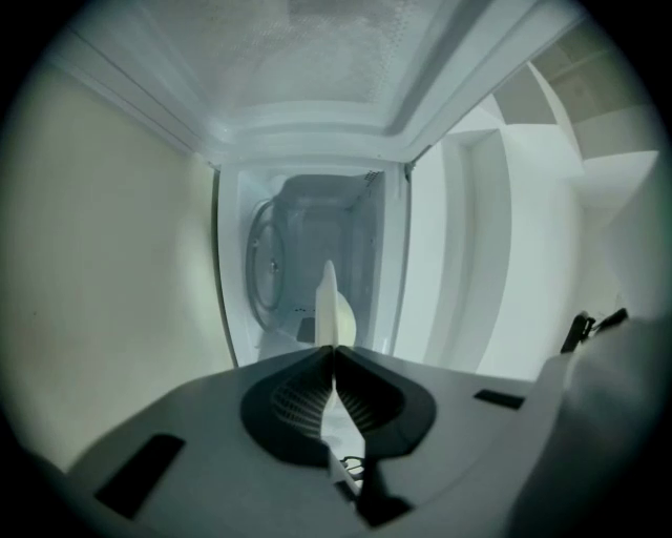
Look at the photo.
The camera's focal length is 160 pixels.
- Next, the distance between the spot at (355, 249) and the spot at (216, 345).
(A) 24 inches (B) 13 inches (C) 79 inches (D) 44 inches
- B
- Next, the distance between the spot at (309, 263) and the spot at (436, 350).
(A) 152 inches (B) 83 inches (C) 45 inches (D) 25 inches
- D
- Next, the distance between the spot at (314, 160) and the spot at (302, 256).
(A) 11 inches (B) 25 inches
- A
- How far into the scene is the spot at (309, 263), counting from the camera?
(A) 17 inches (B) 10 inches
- A
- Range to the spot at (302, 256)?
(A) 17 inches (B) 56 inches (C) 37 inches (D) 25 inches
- A
